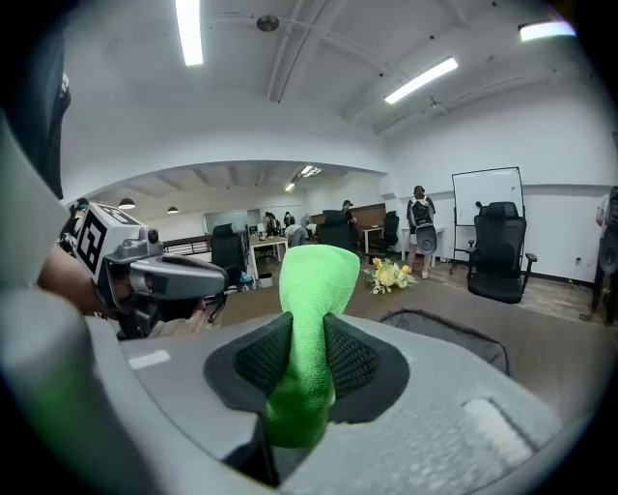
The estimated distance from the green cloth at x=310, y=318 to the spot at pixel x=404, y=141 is 4.06 m.
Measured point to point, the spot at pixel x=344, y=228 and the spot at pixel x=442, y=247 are 2.46 m apart.
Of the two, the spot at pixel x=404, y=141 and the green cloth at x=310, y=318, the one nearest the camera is the green cloth at x=310, y=318.
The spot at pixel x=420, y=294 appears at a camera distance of 0.44 m.
